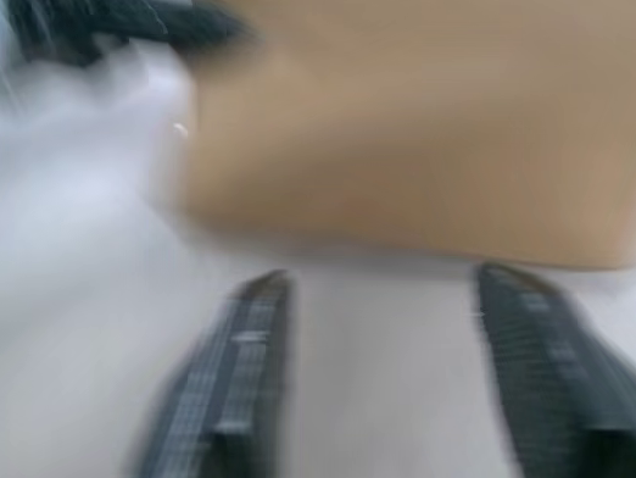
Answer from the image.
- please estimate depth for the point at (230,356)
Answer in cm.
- approx. 6.8cm
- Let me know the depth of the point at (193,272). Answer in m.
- approx. 0.212m
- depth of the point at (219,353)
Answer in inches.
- approx. 2.7in
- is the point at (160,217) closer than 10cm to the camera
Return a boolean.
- false
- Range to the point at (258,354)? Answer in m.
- approx. 0.068m
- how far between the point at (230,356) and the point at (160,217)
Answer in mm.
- approx. 183mm
